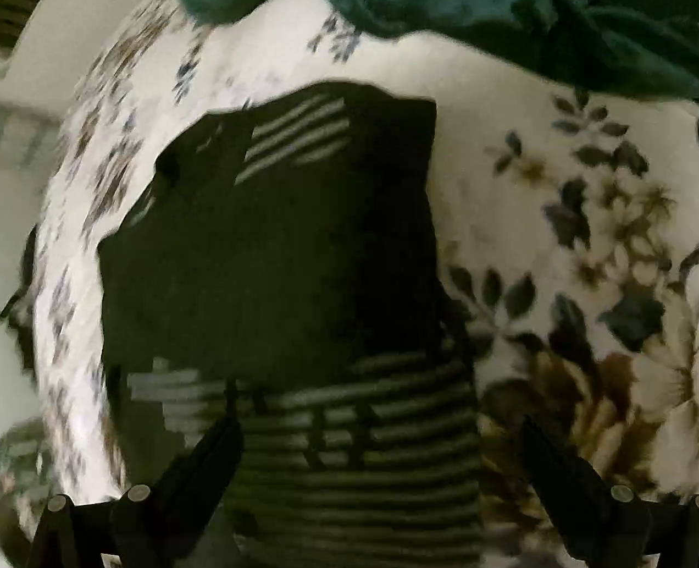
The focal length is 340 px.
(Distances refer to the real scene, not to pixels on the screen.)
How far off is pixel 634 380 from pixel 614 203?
135 mm

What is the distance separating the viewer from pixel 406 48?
27.3cm

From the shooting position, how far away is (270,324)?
0.286m

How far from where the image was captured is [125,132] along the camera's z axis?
1.715ft

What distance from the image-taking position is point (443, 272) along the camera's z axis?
0.802ft

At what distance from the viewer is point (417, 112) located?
258 millimetres

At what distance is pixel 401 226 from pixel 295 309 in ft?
0.353

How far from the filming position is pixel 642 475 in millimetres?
153

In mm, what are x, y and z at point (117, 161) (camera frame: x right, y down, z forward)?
(-461, -252, 521)

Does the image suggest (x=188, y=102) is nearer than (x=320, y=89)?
No

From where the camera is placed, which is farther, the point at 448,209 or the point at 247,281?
the point at 247,281

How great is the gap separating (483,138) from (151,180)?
430 mm

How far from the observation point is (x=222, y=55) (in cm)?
40.2

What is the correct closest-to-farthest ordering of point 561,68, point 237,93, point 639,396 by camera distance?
point 639,396
point 561,68
point 237,93

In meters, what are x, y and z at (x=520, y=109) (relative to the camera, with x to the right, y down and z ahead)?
(0.135, -0.150, 0.227)

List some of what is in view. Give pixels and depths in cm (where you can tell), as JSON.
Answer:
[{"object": "floral blanket", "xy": [628, 258], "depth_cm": 18.5}, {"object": "dark green blanket", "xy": [492, 0]}]

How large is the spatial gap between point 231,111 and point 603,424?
0.496 m

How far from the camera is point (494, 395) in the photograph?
219 millimetres
